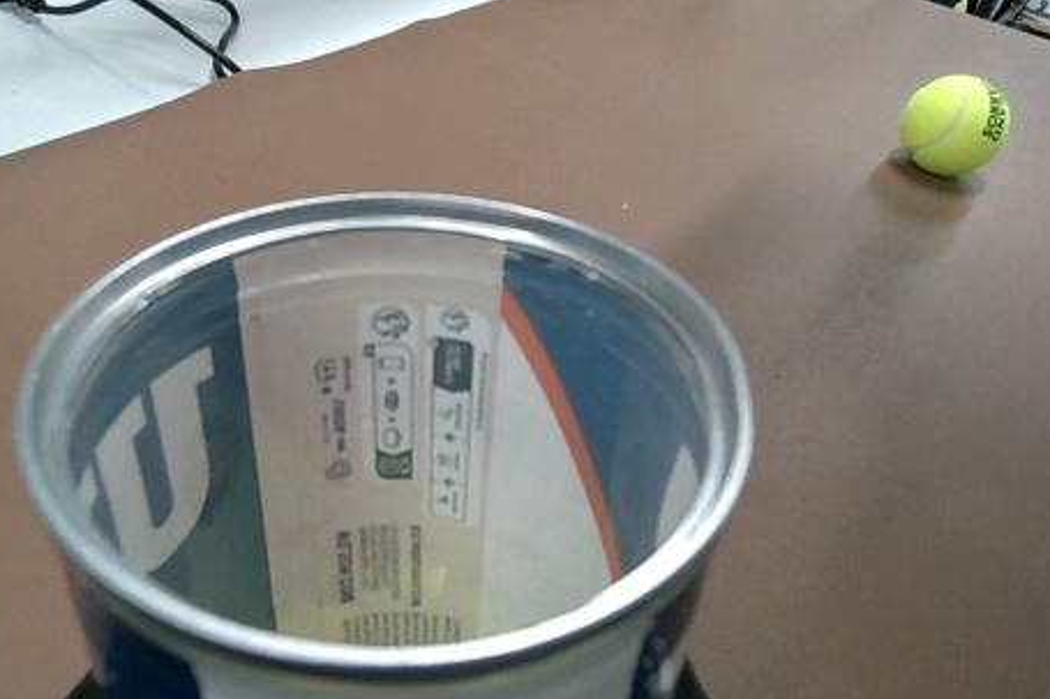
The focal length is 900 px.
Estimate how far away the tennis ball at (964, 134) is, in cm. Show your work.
Actual size ≈ 6.6 cm
Edges: (920, 91), (989, 159)
Apparent size = √((989 - 920)² + (159 - 91)²) = 97 px
Distance = focal length · actual size / apparent size = 900 · 6.6 / 97 = 61.2 cm
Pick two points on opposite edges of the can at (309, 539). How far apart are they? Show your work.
Actual size ≈ 7.2 cm
Edges: (56, 539), (714, 539)
Apparent size = 714 - 56 = 658 px
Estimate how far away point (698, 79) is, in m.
0.718
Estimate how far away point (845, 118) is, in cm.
69.3
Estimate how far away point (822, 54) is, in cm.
79.9
